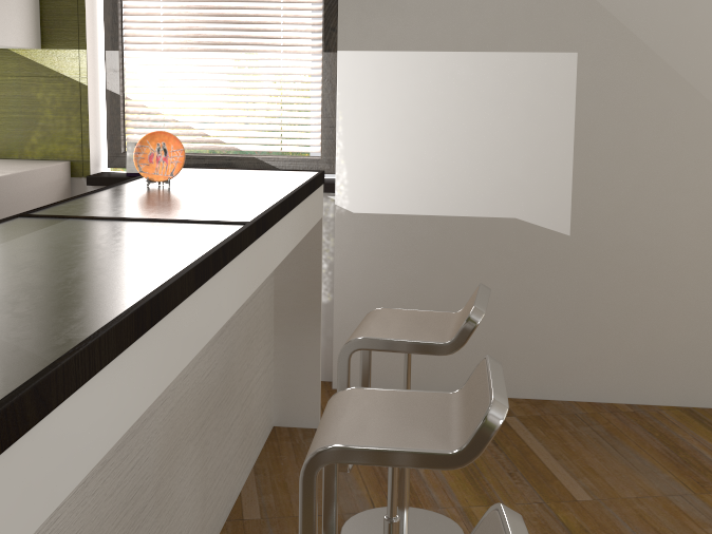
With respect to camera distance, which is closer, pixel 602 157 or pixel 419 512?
pixel 419 512

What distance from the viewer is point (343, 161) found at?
4425mm

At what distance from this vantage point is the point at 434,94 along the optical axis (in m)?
4.33

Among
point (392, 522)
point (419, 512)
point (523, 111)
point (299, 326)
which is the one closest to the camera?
point (392, 522)

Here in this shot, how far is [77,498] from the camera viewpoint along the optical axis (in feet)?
6.20

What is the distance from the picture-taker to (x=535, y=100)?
4.29 metres

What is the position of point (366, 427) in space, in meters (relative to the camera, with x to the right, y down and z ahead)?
(0.02, 0.36, 2.12)

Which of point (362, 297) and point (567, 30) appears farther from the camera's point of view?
point (362, 297)

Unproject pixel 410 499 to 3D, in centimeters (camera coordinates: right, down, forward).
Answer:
(20, 85, 345)

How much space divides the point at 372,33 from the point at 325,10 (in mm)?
388

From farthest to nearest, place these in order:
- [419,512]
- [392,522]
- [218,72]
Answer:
[218,72] → [419,512] → [392,522]

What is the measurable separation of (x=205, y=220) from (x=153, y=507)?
0.76m

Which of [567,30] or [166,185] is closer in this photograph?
[166,185]

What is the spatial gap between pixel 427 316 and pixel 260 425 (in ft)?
3.48

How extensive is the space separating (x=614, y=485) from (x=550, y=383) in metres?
0.97

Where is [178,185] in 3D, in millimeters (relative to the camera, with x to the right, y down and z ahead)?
(-636, -293, 3337)

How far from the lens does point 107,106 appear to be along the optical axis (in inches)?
187

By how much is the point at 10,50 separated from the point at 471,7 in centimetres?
226

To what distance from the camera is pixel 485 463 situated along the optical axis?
379 centimetres

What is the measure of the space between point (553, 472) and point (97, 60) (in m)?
2.95

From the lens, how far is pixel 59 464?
1273 millimetres

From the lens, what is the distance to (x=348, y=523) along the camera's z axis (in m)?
3.23

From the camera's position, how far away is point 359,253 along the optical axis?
4.51 meters
